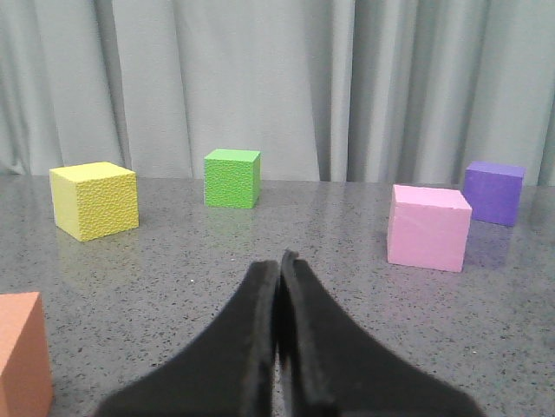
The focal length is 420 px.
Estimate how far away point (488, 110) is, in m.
0.68
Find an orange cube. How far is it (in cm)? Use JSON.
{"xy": [26, 380], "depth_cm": 18.0}
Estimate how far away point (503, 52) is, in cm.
64.6
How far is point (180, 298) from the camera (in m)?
0.32
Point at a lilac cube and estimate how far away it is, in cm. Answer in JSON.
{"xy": [492, 188], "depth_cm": 49.8}
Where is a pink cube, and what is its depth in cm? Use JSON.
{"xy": [428, 226], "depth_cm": 37.2}
